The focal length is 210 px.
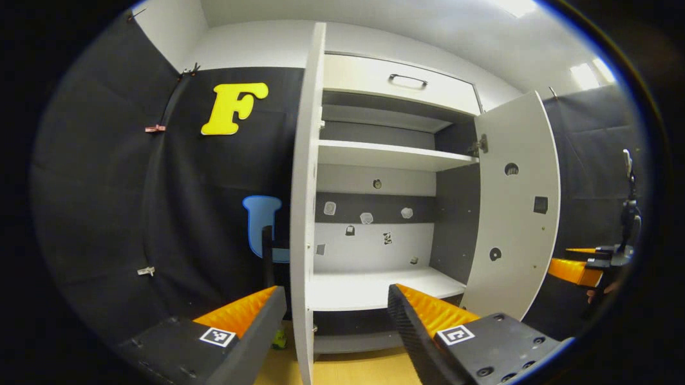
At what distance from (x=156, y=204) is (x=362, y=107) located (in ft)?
3.037

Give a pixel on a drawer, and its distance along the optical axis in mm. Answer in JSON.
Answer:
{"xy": [398, 80], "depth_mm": 497}

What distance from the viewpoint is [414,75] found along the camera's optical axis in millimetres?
505

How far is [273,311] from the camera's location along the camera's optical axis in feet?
0.366

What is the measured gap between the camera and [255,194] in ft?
2.629

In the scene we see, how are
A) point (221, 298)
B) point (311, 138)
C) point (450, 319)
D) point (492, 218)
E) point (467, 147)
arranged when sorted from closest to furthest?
point (450, 319) → point (311, 138) → point (492, 218) → point (467, 147) → point (221, 298)

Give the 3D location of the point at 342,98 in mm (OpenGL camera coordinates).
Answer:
(3, 299, -521)

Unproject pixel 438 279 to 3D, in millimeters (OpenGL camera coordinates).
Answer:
(359, -364, -647)

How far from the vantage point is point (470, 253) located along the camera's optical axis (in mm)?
549

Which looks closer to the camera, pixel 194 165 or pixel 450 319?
pixel 450 319

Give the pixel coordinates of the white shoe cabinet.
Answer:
(383, 153)

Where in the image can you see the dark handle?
(268, 250)

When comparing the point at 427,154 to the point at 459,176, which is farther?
the point at 459,176

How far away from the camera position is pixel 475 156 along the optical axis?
0.555m

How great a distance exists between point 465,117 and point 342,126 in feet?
1.523

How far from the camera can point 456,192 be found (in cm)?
66.9

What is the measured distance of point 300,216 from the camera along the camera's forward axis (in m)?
0.192

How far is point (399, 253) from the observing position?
80.9 centimetres

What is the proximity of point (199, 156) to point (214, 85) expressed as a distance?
0.444 m

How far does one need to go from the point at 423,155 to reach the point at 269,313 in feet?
1.805
